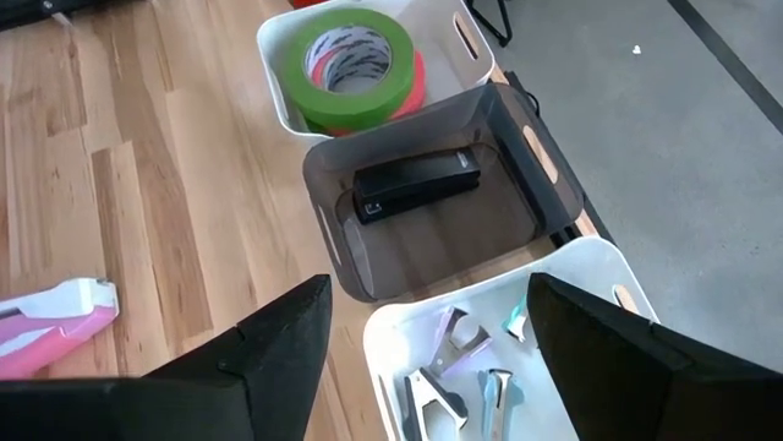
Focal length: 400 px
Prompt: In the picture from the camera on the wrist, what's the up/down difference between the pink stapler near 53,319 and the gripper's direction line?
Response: Moving 13.8 cm down aligns it.

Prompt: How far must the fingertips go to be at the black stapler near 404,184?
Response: The gap is 24.1 cm.

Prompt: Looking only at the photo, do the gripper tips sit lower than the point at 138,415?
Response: No.

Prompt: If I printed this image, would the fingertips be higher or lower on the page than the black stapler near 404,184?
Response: The fingertips are lower in the image.

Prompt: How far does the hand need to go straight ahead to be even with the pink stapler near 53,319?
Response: Looks like 18.4 cm.

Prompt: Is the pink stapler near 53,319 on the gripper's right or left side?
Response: Left, no doubt.

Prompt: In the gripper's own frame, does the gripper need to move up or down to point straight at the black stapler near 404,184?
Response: Go down.

